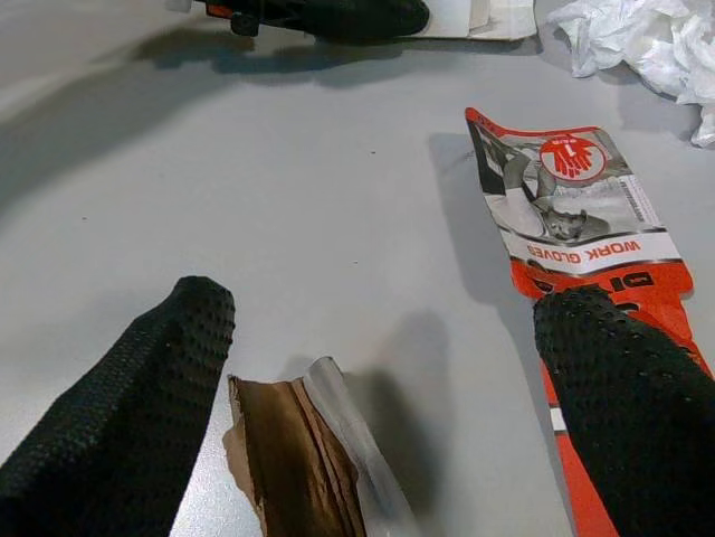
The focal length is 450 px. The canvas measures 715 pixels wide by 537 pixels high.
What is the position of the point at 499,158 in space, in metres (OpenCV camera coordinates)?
(0.056, -0.041, 0.173)

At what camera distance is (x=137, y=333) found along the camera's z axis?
7.3 centimetres

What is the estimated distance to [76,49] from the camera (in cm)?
23.9

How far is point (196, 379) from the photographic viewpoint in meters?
0.079

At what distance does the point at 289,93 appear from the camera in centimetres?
20.8

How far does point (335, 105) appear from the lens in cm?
20.2

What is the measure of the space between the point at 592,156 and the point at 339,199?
0.101 metres

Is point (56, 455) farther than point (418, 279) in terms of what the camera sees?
No

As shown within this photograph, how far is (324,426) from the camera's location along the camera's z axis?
0.121 m

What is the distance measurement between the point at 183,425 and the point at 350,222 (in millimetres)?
107

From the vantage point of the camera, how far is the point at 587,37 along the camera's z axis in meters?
0.197

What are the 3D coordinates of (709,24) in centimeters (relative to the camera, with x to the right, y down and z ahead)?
(14.9, -10.1, 18.8)

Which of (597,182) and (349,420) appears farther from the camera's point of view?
(597,182)

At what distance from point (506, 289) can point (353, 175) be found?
74mm

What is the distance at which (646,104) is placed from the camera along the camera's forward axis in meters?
0.189

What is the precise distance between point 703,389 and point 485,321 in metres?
0.085

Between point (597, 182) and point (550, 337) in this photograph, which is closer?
point (550, 337)

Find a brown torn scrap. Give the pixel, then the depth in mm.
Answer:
(297, 449), 116 mm
